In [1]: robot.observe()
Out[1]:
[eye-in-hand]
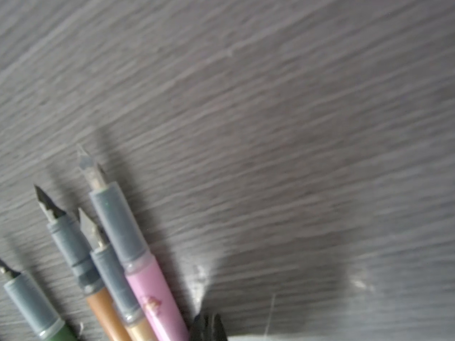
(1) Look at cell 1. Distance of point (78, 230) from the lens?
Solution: 8.9 cm
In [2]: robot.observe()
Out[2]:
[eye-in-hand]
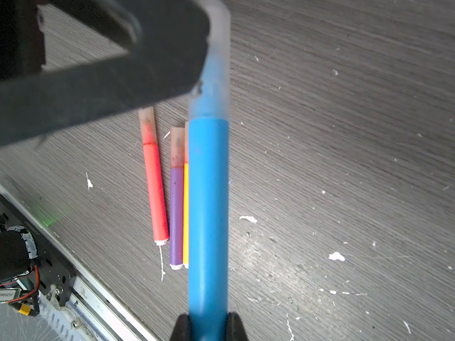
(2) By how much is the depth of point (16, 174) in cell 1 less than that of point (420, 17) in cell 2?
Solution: 7.9 cm
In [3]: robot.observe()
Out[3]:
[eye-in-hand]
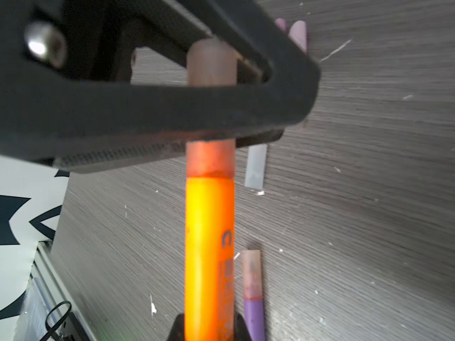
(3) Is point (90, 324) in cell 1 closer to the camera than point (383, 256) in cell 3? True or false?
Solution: True
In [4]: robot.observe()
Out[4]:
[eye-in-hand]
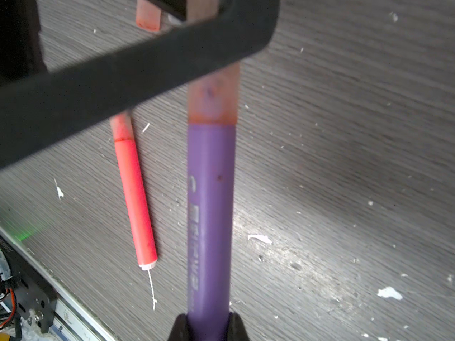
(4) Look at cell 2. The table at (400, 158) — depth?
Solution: 17.8 cm
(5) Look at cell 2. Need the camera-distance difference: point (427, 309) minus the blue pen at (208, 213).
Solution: 9.5 cm
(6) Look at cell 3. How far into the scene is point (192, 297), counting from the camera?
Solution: 6.8 cm
